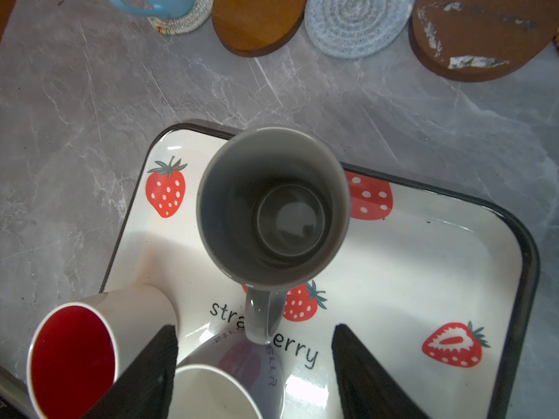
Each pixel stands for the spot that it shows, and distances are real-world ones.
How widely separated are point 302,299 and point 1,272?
404 mm

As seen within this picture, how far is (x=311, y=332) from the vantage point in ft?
0.718

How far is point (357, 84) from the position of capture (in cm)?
24.1

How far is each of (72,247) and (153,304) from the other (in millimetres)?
158

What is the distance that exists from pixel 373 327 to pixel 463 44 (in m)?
0.243

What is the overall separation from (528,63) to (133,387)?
339 millimetres

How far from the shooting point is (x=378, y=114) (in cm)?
23.4

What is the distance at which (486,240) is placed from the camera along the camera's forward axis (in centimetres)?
20.3

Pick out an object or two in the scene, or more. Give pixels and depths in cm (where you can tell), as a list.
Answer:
- grey mug [272,206]
- tray [421,261]: 21.2 cm

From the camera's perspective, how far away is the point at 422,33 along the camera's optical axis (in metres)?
0.225

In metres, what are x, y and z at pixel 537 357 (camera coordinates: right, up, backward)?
(0.190, -0.103, -0.198)

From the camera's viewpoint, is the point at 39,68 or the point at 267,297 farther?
the point at 39,68

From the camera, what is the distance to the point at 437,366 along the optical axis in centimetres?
20.2

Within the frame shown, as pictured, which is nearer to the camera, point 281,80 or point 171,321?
point 171,321

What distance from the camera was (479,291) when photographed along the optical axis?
0.664 ft

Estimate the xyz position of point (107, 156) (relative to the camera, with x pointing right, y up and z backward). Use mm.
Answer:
(-221, 63, -280)

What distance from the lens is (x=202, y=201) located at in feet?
0.414

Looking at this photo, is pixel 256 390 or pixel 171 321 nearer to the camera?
pixel 256 390
